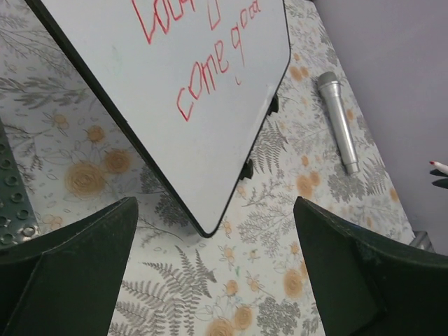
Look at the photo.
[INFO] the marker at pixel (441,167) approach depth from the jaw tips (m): 0.15
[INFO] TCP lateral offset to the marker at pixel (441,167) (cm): right: 29
